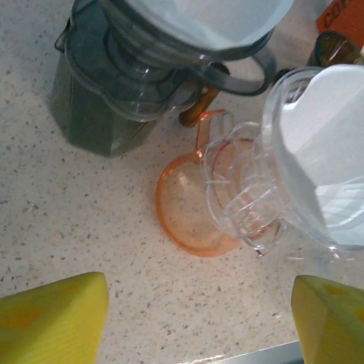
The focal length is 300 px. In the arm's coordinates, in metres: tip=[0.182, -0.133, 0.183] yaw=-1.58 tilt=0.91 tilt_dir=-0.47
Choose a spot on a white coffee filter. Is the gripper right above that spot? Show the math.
White coffee filter: at (354, 144)
Spot straight below the gripper: (92, 280)
Error right in the picture: about 0.109 m
Error up in the picture: about 0.079 m
Picture right, in the arm's axes = (cos(yaw), sin(yaw)) = (cos(-1.58), sin(-1.58)) = (-0.009, -1.000)
Picture up, in the arm's axes = (-sin(yaw), cos(yaw)) = (1.000, -0.009)
Move = error right * picture right + error up * picture up = 0.109 * (-0.009, -1.000) + 0.079 * (1.000, -0.009) = (0.078, -0.110) m
New position = tip + move = (0.182, -0.133) + (0.078, -0.110) = (0.260, -0.243) m
Distance to move = sqrt(0.078^2 + (-0.110)^2) = 0.135 m
Lined up (within 0.02 m)? 0.135 >= 0.02, so no
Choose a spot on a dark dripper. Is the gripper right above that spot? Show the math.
Dark dripper: at (119, 83)
Spot straight below the gripper: (92, 280)
Error right in the picture: about -0.016 m, after correcting for the viewing angle (in raw pixels, the point is right of the landing spot)
Error up in the picture: about 0.118 m
Picture right, in the arm's axes = (cos(yaw), sin(yaw)) = (cos(-1.58), sin(-1.58)) = (-0.009, -1.000)
Picture up, in the arm's axes = (-sin(yaw), cos(yaw)) = (1.000, -0.009)
Move = error right * picture right + error up * picture up = -0.016 * (-0.009, -1.000) + 0.118 * (1.000, -0.009) = (0.118, 0.015) m
New position = tip + move = (0.182, -0.133) + (0.118, 0.015) = (0.300, -0.118) m
Distance to move = sqrt(0.118^2 + 0.015^2) = 0.119 m
Lined up (within 0.02 m)? 0.119 >= 0.02, so no
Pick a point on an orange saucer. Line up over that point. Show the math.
Orange saucer: at (183, 209)
Spot straight below the gripper: (92, 280)
Error right in the picture: about 0.080 m
Error up in the picture: about 0.068 m
Picture right, in the arm's axes = (cos(yaw), sin(yaw)) = (cos(-1.58), sin(-1.58)) = (-0.009, -1.000)
Picture up, in the arm's axes = (-sin(yaw), cos(yaw)) = (1.000, -0.009)
Move = error right * picture right + error up * picture up = 0.080 * (-0.009, -1.000) + 0.068 * (1.000, -0.009) = (0.067, -0.081) m
New position = tip + move = (0.182, -0.133) + (0.067, -0.081) = (0.249, -0.214) m
Distance to move = sqrt(0.067^2 + (-0.081)^2) = 0.105 m
Lined up to begin with (within 0.02 m)? 0.105 >= 0.02, so no
